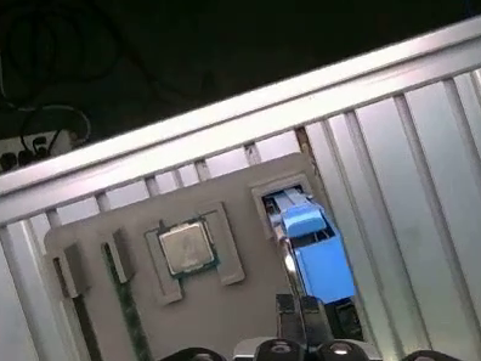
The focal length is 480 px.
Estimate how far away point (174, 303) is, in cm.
35.4
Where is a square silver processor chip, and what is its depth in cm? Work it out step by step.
Location: (185, 242)
Endpoints: (179, 225), (194, 270)
Span in the image = √((194 - 179)² + (270 - 225)²) = 47 px
Actual span ≈ 3.4 cm
Depth = focal length × actual span / span in the image = 480 × 3.4 / 47 = 34.7 cm
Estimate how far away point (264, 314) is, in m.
0.354
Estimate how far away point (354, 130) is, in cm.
36.9
